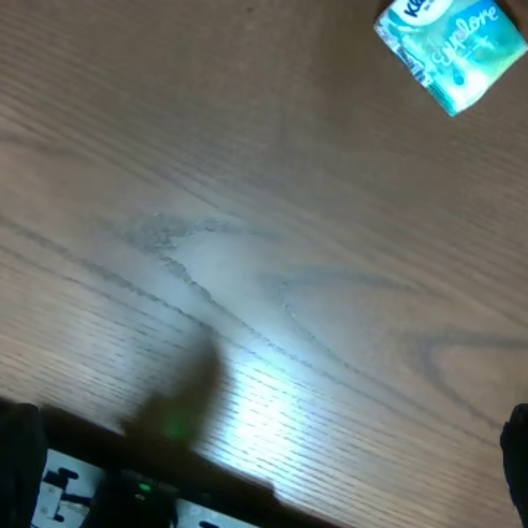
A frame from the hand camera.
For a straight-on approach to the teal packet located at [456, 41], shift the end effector 11cm right and 7cm up.
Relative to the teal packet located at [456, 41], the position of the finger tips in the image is lower.
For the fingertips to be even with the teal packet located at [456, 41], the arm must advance 23cm.
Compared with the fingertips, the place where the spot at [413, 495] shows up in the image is lower.
